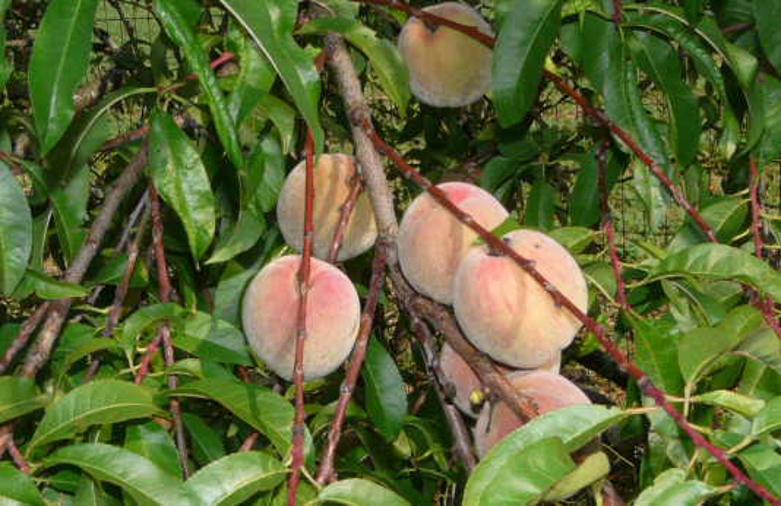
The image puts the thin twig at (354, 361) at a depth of 70.1 centimeters.
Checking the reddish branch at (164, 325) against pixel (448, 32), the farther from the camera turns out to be pixel (448, 32).
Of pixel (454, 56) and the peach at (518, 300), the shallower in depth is the peach at (518, 300).
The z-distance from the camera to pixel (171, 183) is 74.4 centimeters.
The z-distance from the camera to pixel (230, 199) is 88.0 centimeters.
